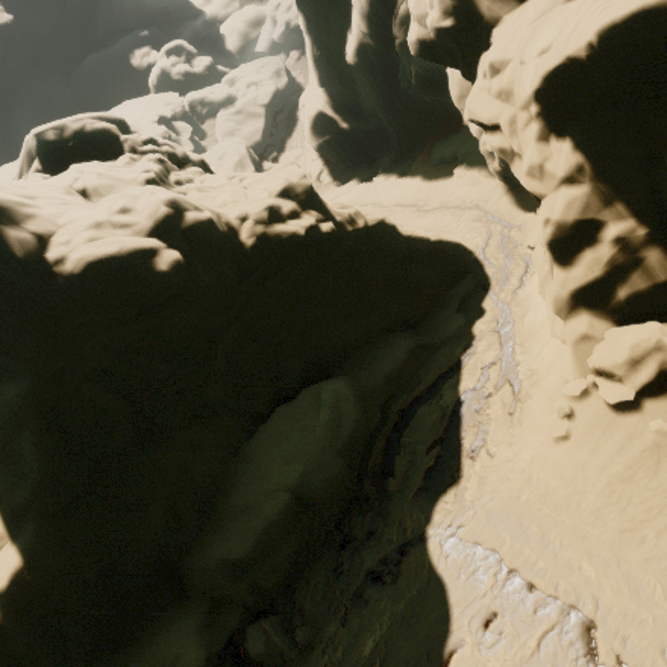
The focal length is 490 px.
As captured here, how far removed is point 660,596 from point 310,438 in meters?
8.56

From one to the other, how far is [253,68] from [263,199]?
53821mm

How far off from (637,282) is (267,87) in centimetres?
5602

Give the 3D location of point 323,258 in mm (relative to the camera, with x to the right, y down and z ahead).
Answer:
(-337, -2328, 16187)

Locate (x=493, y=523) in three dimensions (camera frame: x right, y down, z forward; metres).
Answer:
(3.64, 4.38, 10.66)

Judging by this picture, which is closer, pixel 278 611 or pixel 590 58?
pixel 590 58

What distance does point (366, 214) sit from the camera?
57.7 ft

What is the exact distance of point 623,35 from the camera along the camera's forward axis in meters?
10.3

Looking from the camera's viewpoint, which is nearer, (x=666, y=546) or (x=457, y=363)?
(x=666, y=546)

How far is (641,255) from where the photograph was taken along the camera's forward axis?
10657 millimetres

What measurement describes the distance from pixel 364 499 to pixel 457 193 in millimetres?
19444

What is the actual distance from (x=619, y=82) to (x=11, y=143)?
8158 centimetres

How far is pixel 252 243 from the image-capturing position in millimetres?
13911

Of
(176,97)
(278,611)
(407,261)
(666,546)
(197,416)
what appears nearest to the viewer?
(666,546)

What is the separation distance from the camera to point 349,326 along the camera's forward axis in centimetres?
1697

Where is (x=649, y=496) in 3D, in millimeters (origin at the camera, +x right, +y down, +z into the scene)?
(6025, 3148, 9006)

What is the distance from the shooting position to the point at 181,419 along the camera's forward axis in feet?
47.4

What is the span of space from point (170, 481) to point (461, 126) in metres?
28.5

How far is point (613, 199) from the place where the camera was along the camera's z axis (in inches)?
433

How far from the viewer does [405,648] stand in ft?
31.0

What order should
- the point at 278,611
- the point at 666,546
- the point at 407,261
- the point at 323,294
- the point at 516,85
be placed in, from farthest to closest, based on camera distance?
the point at 407,261, the point at 323,294, the point at 516,85, the point at 278,611, the point at 666,546

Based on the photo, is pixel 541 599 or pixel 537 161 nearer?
pixel 541 599

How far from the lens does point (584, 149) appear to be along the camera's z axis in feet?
37.0
